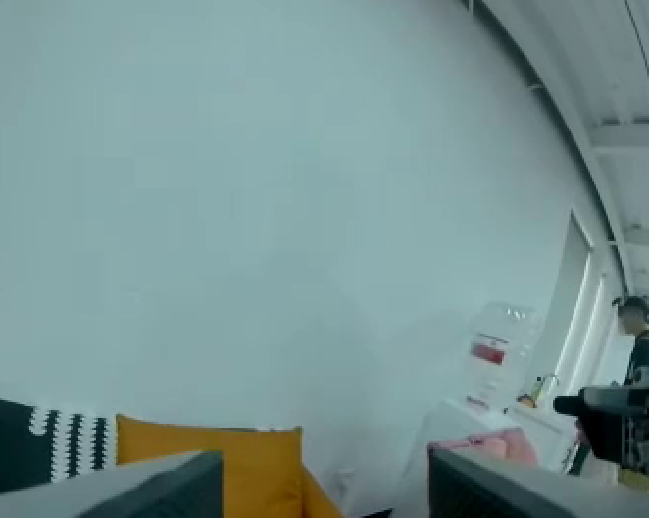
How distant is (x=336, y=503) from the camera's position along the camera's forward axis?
102.0 centimetres

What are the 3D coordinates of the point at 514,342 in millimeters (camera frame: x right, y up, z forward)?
(758, -308, 1021)

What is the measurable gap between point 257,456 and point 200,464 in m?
0.771

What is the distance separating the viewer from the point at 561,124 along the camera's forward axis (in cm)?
180.0

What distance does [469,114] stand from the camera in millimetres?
1229

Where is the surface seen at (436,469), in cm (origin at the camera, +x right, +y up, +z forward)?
(3.4, -6.2, 7.1)

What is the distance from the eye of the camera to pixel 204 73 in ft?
2.345

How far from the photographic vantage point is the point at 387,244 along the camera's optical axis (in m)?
1.036

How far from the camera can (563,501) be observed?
0.037 meters

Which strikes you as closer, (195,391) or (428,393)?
(195,391)

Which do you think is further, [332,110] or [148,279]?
[332,110]

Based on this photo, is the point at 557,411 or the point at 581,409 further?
the point at 557,411

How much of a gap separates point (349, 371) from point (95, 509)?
1.036 m

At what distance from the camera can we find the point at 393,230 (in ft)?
3.425

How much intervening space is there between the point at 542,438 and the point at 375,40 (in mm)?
2306

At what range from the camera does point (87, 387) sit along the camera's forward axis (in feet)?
1.935

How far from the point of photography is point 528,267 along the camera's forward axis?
5.290ft

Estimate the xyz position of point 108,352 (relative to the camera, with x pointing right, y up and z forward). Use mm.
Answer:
(-547, -216, 623)

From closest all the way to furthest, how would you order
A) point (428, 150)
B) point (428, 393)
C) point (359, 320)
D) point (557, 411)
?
point (557, 411) < point (359, 320) < point (428, 150) < point (428, 393)

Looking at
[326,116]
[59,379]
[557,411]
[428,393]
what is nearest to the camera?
[557,411]

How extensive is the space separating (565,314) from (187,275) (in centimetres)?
330.2

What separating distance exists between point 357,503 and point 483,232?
1.431 m

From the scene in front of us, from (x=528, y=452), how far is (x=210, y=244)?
1267mm
